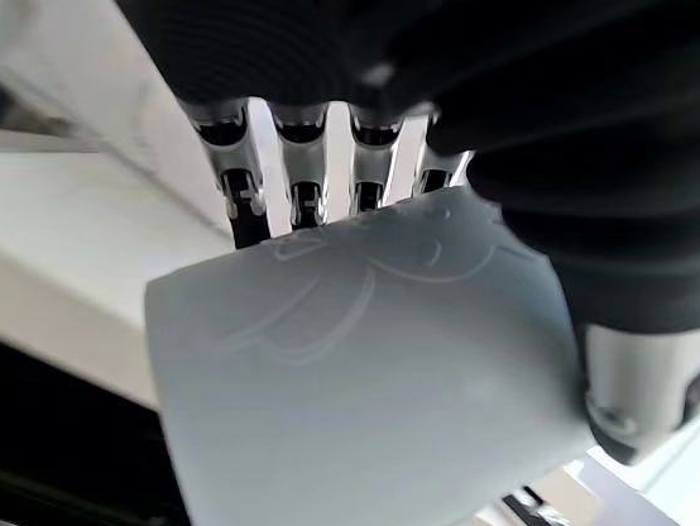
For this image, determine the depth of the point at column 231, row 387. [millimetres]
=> The depth is 86 mm.
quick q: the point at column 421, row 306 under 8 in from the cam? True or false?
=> True.
